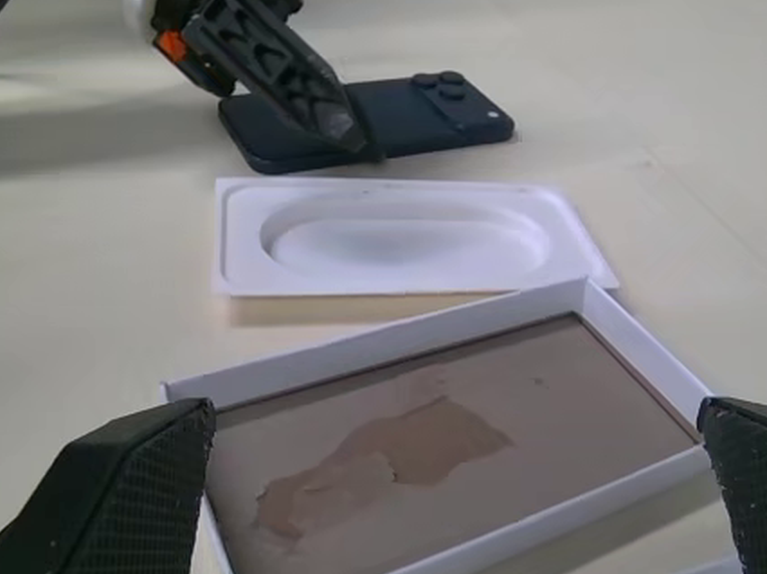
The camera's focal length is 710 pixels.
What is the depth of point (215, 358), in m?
0.266
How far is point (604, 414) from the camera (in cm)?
25.7
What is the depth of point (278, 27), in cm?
32.1
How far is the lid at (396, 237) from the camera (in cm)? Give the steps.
Physical span ≈ 17.2 cm
Edges: (218, 237), (591, 237)
Span in pixels = 591 - 218 = 373 px
Distance from the camera = focal length · physical span / span in pixels = 710 · 17.2 / 373 = 32.7 cm
